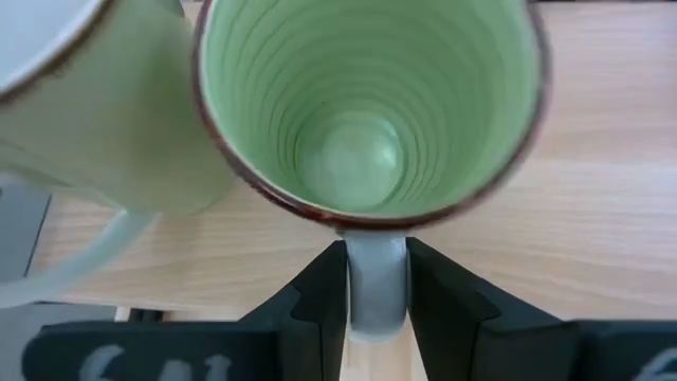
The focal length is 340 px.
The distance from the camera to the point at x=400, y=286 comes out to 9.6 cm.
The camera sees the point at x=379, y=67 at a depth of 11.9 cm.
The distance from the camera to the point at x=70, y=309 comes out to 17.8 cm.
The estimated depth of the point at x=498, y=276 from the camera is 16.1 cm.
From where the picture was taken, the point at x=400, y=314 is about 9.7 cm away.
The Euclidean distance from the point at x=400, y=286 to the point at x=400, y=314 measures 0.8 cm.
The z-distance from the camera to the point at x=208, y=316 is 16.8 cm.
